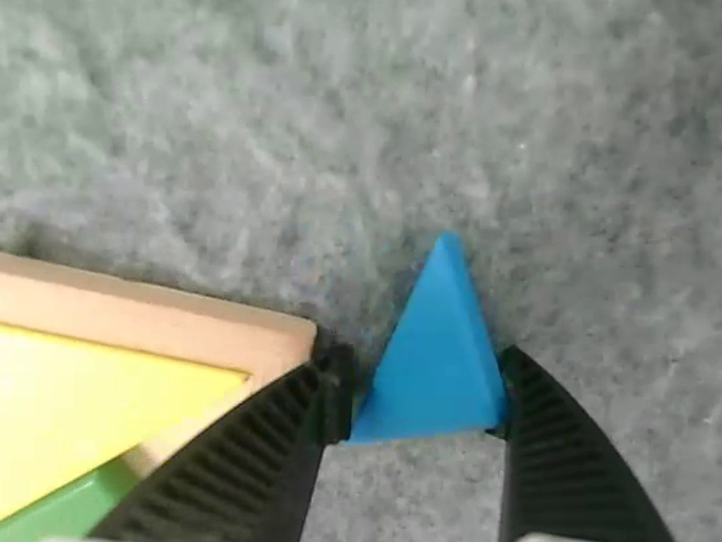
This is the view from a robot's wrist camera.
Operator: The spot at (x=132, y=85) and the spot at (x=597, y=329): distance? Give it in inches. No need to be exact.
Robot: approx. 4 in
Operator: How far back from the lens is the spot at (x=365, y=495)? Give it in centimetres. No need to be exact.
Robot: approx. 13 cm
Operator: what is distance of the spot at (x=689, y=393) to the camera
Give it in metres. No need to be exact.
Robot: approx. 0.12 m
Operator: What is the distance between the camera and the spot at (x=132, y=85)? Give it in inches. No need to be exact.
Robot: approx. 4 in
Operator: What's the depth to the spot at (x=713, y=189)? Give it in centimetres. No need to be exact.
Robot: approx. 11 cm
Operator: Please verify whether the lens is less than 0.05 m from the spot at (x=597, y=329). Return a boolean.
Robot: false
